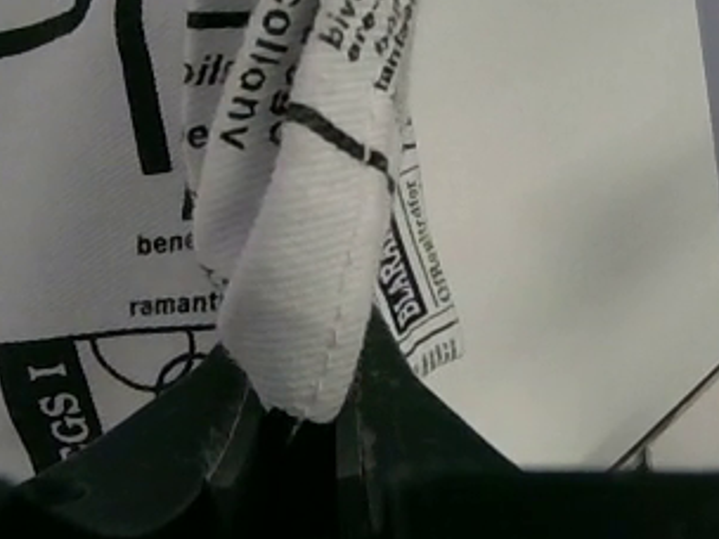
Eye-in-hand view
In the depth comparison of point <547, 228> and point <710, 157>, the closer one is point <547, 228>.
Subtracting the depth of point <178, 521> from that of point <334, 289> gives 3.6 centimetres.
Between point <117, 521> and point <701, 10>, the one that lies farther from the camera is point <701, 10>.
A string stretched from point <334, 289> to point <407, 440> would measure 2.0 centimetres.
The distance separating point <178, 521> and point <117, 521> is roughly 0.5 centimetres.
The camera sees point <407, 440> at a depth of 8.9 centimetres.
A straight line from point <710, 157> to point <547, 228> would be 18.0 centimetres long.
